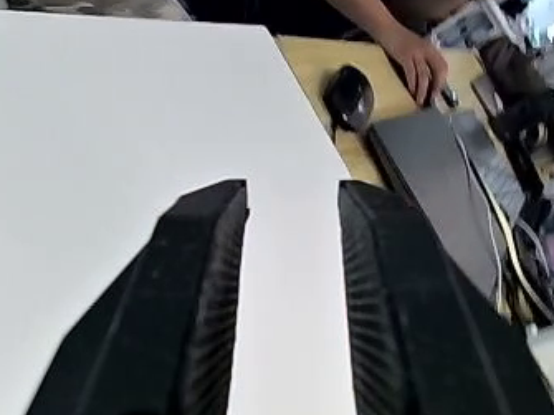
closer one (the spot at pixel (197, 220), the spot at pixel (70, 80)): the spot at pixel (197, 220)
sensor-to-spot at pixel (60, 129) distance: 28 cm
camera depth of the spot at pixel (306, 68): 58 cm
the spot at pixel (212, 194) or the spot at pixel (298, 98) in front: the spot at pixel (212, 194)
